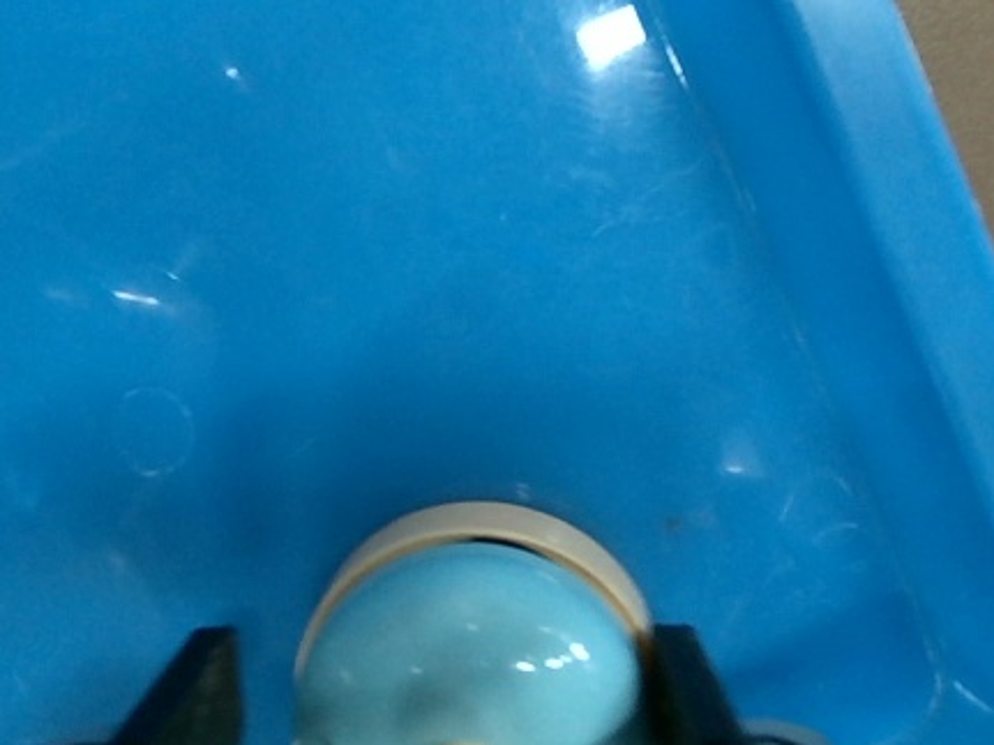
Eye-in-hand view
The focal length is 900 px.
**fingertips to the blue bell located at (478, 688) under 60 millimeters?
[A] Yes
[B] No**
A

